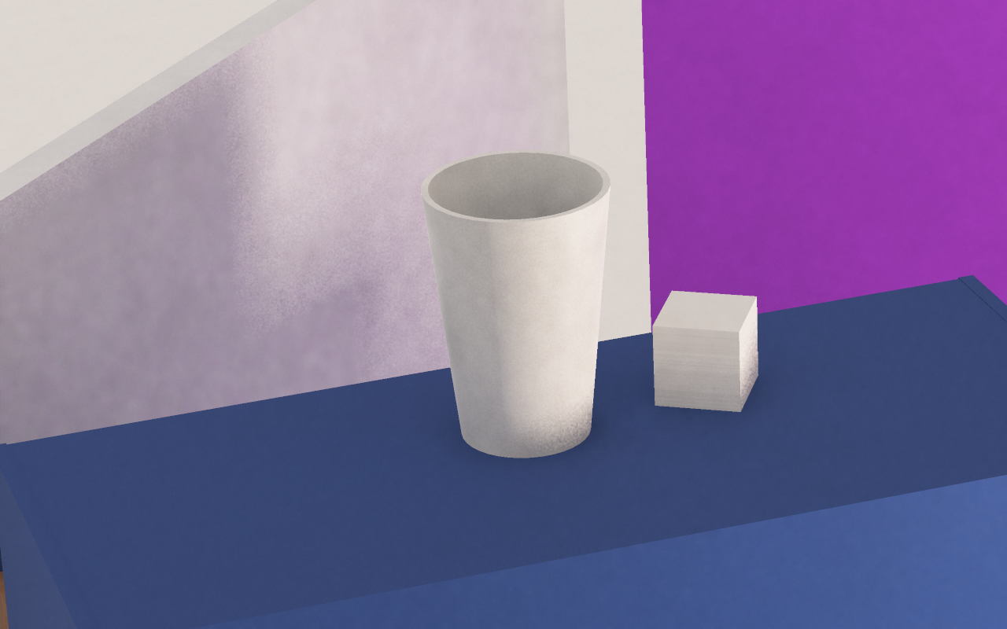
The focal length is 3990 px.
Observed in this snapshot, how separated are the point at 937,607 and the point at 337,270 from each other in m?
0.628

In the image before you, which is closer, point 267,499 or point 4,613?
point 267,499

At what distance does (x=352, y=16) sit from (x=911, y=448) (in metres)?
0.605

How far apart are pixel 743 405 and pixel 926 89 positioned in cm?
61.6

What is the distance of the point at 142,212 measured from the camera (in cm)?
200.6

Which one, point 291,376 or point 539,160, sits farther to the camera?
point 291,376

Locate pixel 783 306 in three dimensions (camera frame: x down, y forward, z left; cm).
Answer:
(-0.5, 238.5, -16.8)

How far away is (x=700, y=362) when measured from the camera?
5.567 feet

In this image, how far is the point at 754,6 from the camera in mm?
2315

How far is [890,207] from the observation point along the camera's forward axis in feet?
7.627

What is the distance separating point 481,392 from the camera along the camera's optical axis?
166.0 centimetres

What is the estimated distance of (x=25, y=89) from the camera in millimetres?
6083

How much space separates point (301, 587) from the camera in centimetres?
157.3

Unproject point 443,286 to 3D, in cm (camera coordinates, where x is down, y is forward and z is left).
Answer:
(-1.2, 165.0, 2.5)

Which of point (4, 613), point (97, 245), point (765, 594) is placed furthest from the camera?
point (97, 245)

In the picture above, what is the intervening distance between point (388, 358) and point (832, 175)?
28.7 cm

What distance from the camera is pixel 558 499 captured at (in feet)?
5.358
